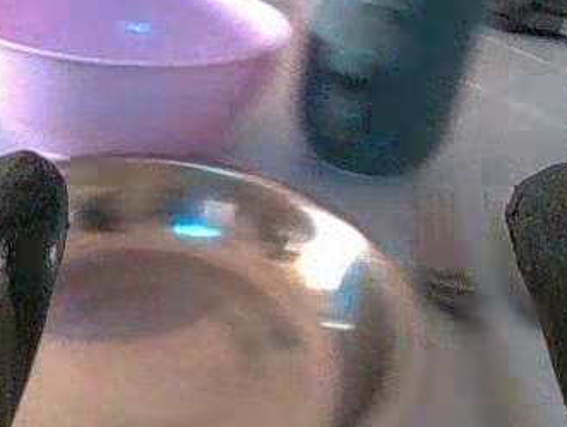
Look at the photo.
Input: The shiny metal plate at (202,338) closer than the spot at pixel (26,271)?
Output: no
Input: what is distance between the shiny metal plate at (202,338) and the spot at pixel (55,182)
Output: 12.7 cm
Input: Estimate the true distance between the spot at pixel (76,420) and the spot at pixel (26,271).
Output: 11.0 cm
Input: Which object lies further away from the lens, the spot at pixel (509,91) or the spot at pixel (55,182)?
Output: the spot at pixel (509,91)
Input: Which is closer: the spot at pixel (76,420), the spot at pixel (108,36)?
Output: the spot at pixel (76,420)
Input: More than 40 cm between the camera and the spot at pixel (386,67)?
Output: no
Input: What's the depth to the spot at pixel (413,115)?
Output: 29.1 cm
